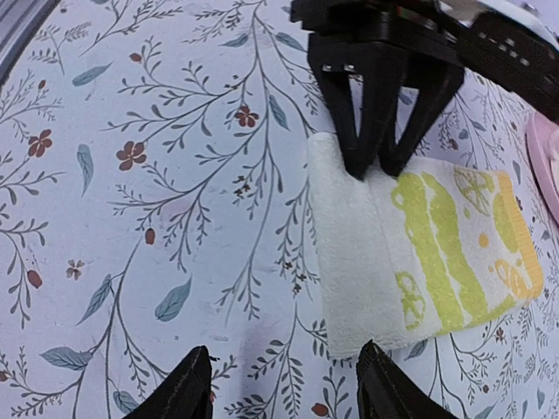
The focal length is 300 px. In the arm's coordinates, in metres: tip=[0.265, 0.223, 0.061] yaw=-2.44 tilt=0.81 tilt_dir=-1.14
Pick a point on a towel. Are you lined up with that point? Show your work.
Towel: pixel (428, 255)
Where the gripper would land, going straight down: (257, 343)
Gap right in the picture ≈ 0.107 m
Gap up in the picture ≈ 0.046 m
Picture right, in the arm's axes = (cos(yaw), sin(yaw)) = (cos(-2.44), sin(-2.44)) = (-0.764, -0.645)
Picture up, in the arm's axes = (-sin(yaw), cos(yaw)) = (0.645, -0.764)
Move = gap right × picture right + gap up × picture up = 0.107 × (-0.764, -0.645) + 0.046 × (0.645, -0.764) = (-0.052, -0.104) m
Goal = tip + move = (0.265, 0.223) + (-0.052, -0.104) = (0.213, 0.119) m
Length of the move = √((-0.052)² + (-0.104)²) = 0.116 m
Lined up (within 0.02 m)? 0.116 ≥ 0.02, so no
